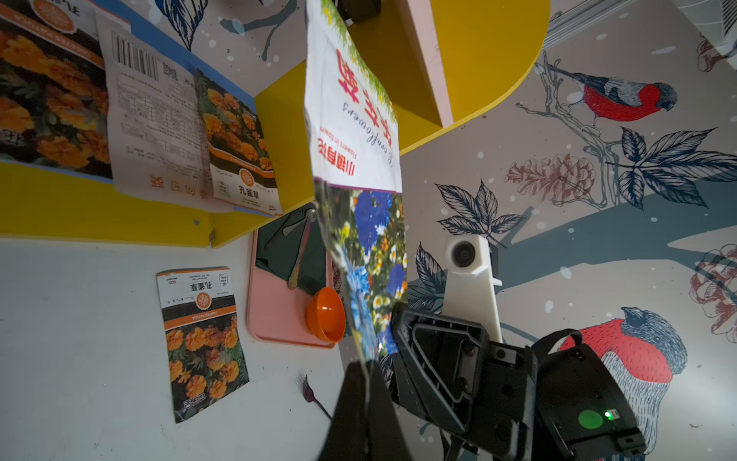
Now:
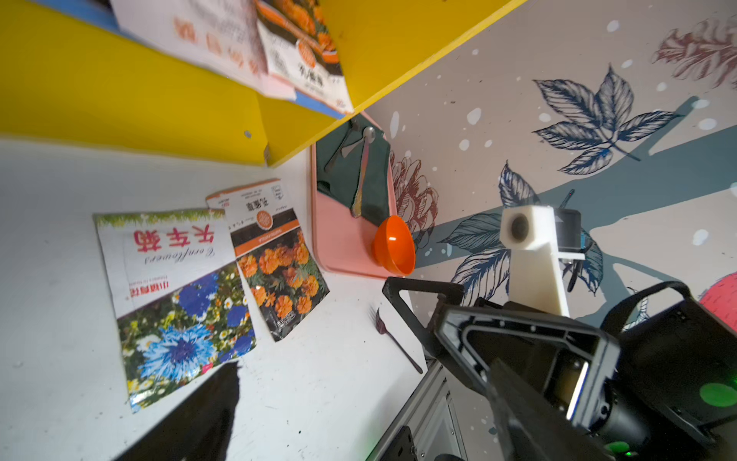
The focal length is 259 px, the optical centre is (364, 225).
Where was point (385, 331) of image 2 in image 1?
[312, 398]
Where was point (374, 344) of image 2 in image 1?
[300, 411]
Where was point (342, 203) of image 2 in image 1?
[279, 276]
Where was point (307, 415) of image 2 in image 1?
out of view
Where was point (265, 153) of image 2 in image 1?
[210, 237]
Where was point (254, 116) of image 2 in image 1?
hidden
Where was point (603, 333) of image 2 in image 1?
moved
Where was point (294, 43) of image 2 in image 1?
[237, 172]
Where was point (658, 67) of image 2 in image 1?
[509, 184]
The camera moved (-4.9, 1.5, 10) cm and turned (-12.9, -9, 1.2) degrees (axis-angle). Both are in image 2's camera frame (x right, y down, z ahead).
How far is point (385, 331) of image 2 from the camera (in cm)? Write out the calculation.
In image 1: (312, 398)
Lens distortion: small, but non-square pixels can throw off triangulation
Estimated depth: about 48.5 cm
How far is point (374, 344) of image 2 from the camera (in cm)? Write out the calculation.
In image 1: (300, 411)
Lens distortion: small, but non-square pixels can throw off triangulation
Estimated depth: about 45.5 cm
